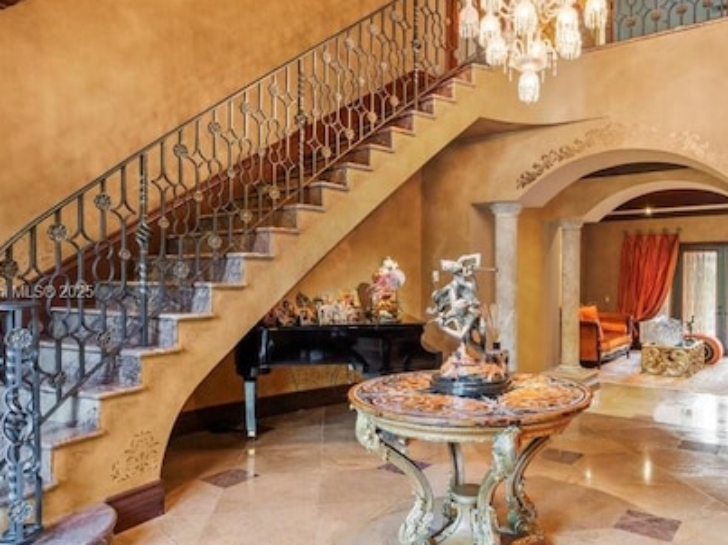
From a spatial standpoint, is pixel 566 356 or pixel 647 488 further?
pixel 566 356

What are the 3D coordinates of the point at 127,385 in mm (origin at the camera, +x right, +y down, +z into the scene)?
(-1190, 587, 3098)

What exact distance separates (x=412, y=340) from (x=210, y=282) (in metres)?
1.56

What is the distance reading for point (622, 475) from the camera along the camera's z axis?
136 inches

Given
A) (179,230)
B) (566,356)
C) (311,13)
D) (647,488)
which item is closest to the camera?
(647,488)

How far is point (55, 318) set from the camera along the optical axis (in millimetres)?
3778

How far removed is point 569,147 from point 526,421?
3996 millimetres

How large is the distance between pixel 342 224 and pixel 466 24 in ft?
5.46

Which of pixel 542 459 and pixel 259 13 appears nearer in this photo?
pixel 542 459

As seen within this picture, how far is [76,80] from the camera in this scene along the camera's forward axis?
13.8ft

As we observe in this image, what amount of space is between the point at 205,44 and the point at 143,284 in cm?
255

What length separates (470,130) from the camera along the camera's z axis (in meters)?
5.91

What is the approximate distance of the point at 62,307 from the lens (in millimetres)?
3903

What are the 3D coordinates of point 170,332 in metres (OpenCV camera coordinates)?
(-1.04, 0.34, 3.30)

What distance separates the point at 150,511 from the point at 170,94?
3.09m

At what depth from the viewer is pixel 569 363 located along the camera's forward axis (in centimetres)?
747

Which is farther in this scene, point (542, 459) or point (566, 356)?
point (566, 356)

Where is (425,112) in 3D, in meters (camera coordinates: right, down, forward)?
(0.55, -1.35, 4.83)

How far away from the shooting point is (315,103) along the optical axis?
569 cm

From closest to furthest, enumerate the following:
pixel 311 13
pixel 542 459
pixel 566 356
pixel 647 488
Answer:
pixel 647 488 < pixel 542 459 < pixel 311 13 < pixel 566 356

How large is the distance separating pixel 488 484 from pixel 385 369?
6.74 ft

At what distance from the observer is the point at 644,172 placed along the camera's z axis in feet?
22.4

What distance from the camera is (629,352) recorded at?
9.98 meters
